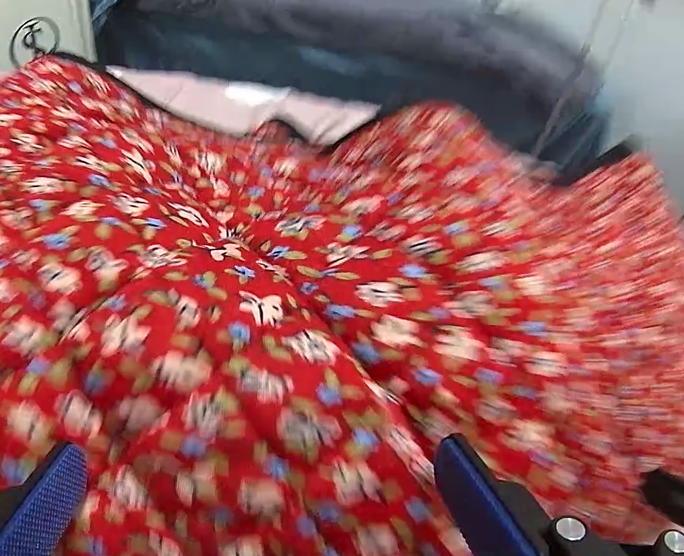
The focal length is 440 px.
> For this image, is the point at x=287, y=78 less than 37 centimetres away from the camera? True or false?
False.
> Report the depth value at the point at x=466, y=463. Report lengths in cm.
~9 centimetres.
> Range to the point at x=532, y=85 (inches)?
~27 inches.
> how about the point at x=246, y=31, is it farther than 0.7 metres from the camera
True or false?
True.
